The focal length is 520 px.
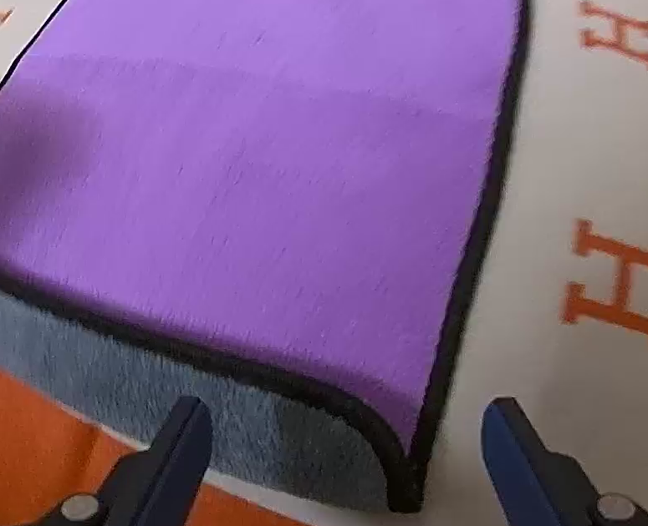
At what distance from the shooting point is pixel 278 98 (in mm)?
223

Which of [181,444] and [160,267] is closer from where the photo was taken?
[181,444]

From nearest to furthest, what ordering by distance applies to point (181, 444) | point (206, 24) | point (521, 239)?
1. point (181, 444)
2. point (521, 239)
3. point (206, 24)

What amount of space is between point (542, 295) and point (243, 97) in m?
0.155

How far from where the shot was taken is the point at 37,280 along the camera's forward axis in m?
0.204

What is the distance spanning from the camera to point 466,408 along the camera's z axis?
0.546 feet

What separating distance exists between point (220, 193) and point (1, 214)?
0.399 ft

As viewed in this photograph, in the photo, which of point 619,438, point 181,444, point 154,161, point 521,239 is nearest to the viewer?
point 181,444

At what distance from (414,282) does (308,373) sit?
5.0 cm

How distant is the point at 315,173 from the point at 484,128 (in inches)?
2.92

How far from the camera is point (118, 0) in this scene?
0.894 ft

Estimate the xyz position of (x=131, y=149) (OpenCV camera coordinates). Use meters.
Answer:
(-0.090, -0.053, 0.223)

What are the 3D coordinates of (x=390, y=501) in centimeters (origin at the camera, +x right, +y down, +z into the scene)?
(1.9, 7.2, 14.2)

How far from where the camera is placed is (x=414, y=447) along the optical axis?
162 millimetres

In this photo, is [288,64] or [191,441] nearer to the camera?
[191,441]

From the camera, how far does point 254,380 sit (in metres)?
0.157

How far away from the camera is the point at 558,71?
0.711 feet

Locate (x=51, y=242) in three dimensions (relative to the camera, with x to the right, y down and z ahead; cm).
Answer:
(-12.5, -1.0, 21.0)

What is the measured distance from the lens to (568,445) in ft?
0.513

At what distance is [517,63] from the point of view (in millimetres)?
216

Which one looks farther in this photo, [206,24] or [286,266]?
[206,24]

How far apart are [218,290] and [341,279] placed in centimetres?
4.7

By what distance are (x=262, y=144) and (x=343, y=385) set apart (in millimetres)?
107
